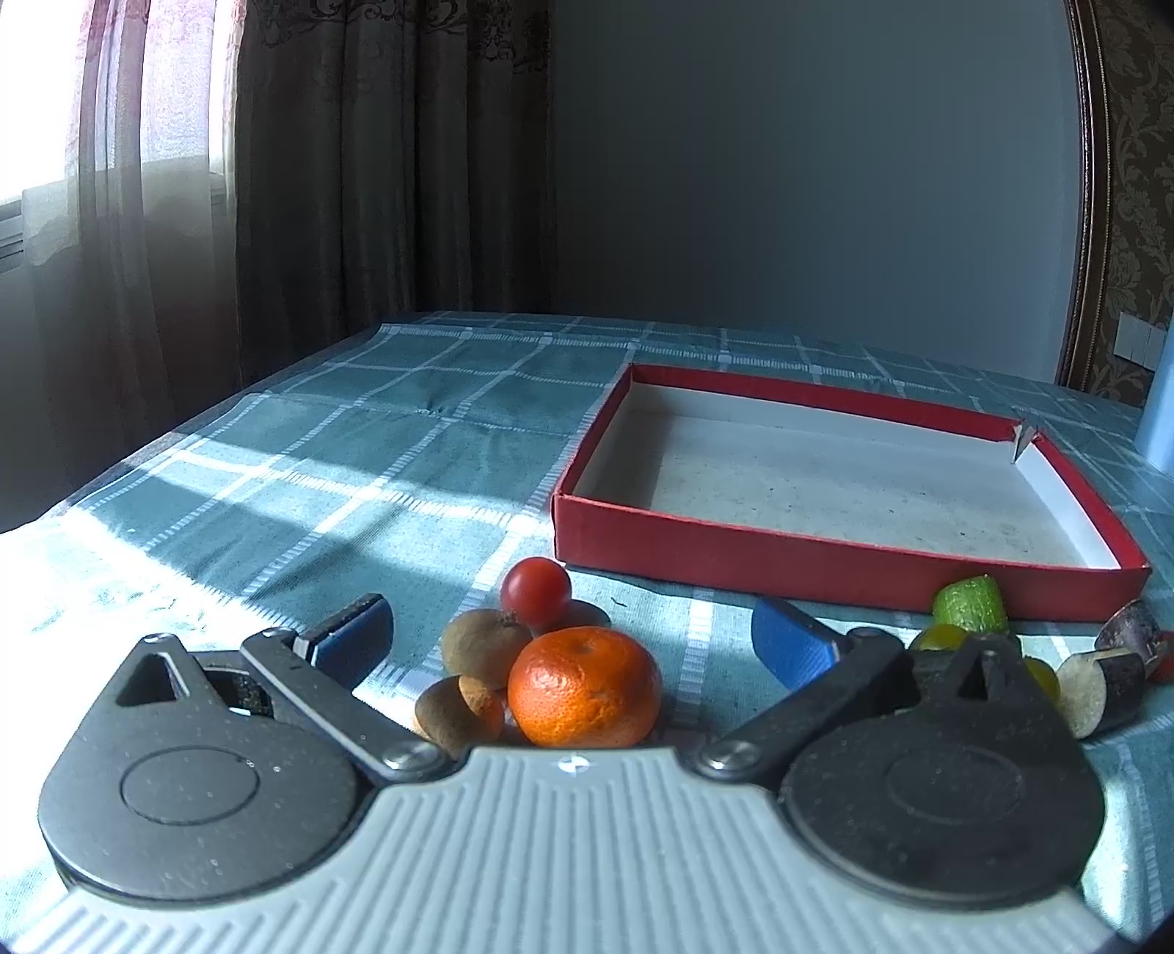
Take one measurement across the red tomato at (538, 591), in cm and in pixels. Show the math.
True span ≈ 2.6 cm
Endpoints: (509, 571), (567, 611)
Span in pixels = √((567 − 509)² + (611 − 571)²) = 70 px
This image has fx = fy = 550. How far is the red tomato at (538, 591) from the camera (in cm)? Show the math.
Depth = focal length × true span ÷ span in pixels = 550 × 2.6 ÷ 70 = 20.4 cm
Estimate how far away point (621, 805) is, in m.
0.055
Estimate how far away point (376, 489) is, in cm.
28.4
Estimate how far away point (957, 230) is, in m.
0.840
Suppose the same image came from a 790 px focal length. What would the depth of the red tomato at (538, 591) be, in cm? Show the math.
Depth = focal length × true span ÷ span in pixels = 790 × 2.6 ÷ 70 = 29.3 cm
